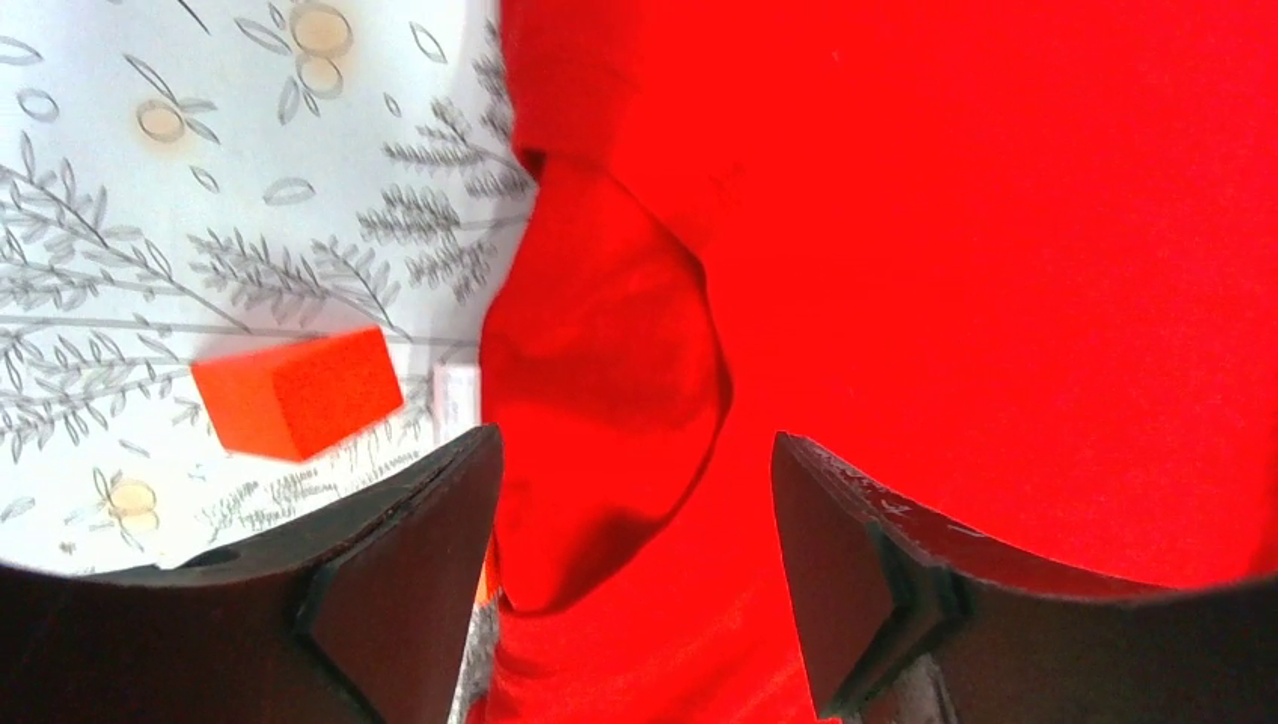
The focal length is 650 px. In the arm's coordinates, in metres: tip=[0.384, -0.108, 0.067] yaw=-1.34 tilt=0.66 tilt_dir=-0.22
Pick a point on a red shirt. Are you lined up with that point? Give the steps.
Red shirt: at (898, 242)
Going straight down, the gripper lands at: (593, 402)
Offset right in the image ≈ 0.108 m
Offset up in the image ≈ 0.040 m
Image right, in the arm's axes = (cos(yaw), sin(yaw)) = (cos(-1.34), sin(-1.34)) = (0.229, -0.973)
Image up, in the arm's axes = (-sin(yaw), cos(yaw)) = (0.973, 0.229)
Move = offset right × image right + offset up × image up = 0.108 × (0.229, -0.973) + 0.040 × (0.973, 0.229) = (0.064, -0.096) m
New position = tip + move = (0.384, -0.108) + (0.064, -0.096) = (0.448, -0.204) m
Distance to move = √(0.064² + (-0.096)²) = 0.115 m
Lined up (within 0.02 m)? 0.115 ≥ 0.02, so no
